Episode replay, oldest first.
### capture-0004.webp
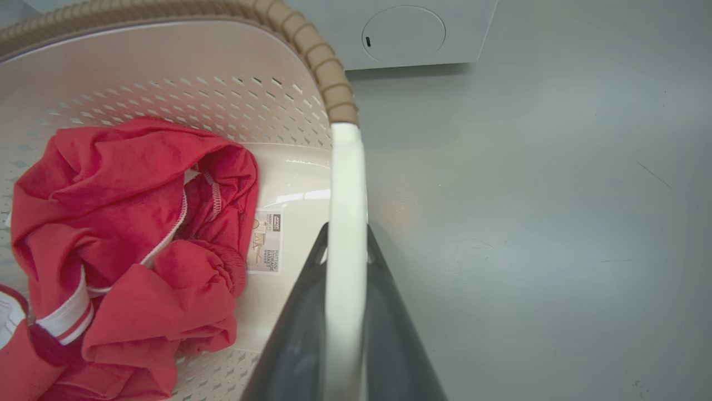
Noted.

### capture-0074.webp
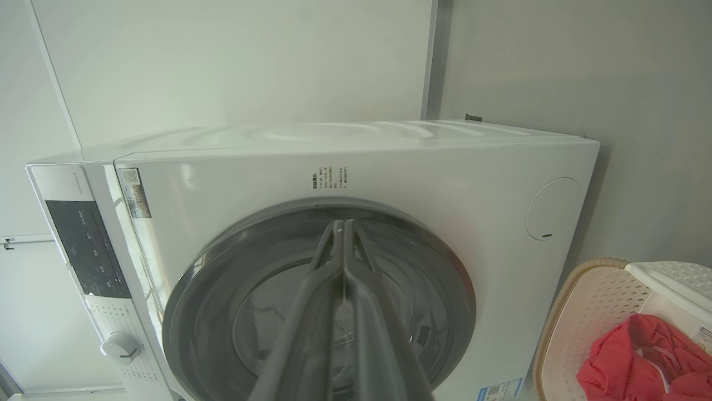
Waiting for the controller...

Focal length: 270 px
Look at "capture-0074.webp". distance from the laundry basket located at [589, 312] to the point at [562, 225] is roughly 14.5 centimeters
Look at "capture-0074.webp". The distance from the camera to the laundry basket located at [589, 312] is 37.5 centimeters.
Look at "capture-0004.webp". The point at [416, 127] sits 21.8 centimeters from the camera.
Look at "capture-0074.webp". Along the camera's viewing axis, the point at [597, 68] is 43.7 centimeters out.
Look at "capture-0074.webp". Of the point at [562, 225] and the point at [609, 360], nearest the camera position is the point at [609, 360].
